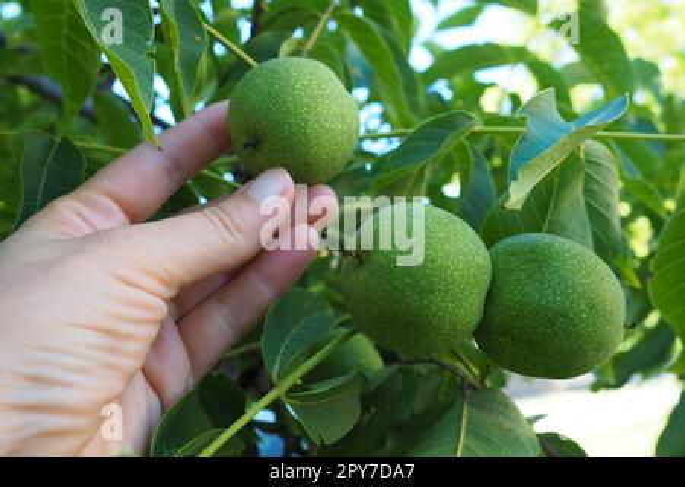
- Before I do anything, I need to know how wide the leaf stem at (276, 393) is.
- 0.1 in
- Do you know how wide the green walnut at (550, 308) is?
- 1.8 in
